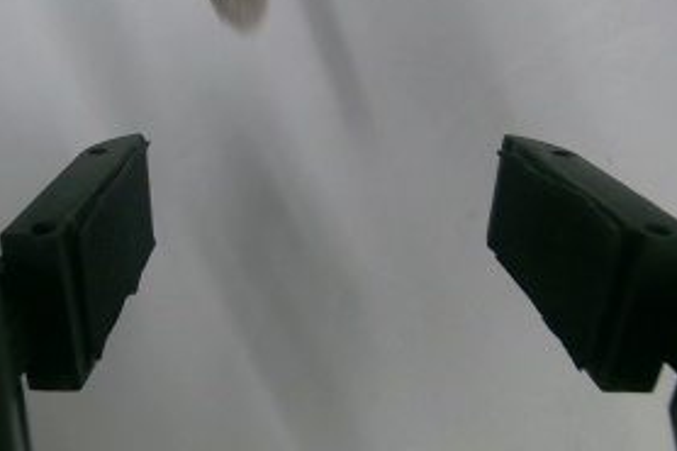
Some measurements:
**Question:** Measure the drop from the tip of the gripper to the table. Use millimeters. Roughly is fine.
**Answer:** 41 mm.

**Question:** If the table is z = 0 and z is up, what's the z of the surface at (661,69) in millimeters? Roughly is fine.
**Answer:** 0 mm.

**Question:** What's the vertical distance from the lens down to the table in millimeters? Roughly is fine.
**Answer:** 149 mm.

